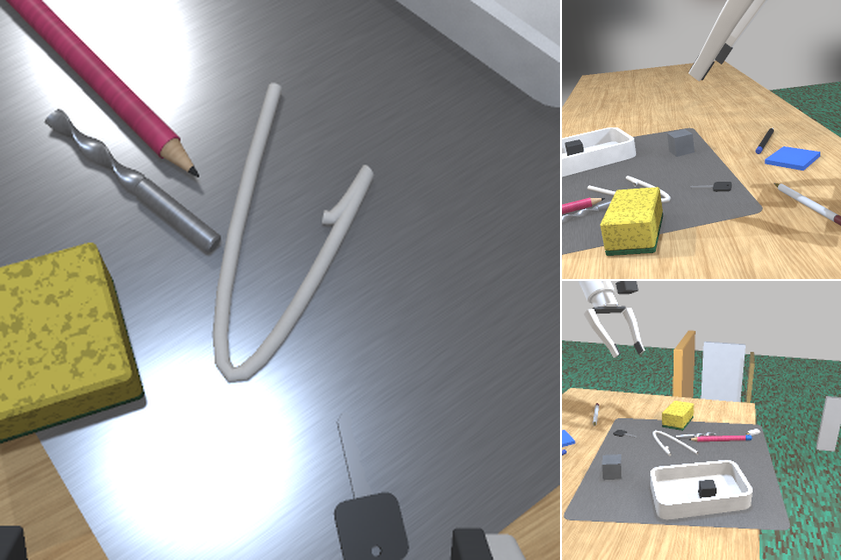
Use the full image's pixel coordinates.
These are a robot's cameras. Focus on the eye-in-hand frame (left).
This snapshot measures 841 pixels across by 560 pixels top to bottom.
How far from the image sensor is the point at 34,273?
285mm

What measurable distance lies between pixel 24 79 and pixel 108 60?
40 mm

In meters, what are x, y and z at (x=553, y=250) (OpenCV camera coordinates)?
(0.123, -0.013, 0.342)

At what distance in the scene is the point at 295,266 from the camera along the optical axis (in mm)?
334

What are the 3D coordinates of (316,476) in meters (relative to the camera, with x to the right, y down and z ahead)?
(0.015, 0.079, 0.305)

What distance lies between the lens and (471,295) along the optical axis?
333 mm

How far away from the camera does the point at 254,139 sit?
34.7cm

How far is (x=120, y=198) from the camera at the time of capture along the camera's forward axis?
0.341 meters

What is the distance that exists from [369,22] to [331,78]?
0.038m

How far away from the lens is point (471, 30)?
36.2 cm

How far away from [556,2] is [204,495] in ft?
0.965

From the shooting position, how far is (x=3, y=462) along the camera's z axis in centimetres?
30.2

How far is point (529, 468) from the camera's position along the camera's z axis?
0.310 meters

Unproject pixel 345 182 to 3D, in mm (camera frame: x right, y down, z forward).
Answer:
(30, -44, 349)

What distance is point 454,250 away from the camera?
0.340m

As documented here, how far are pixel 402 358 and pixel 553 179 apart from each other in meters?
0.115

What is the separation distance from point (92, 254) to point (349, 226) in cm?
11.3
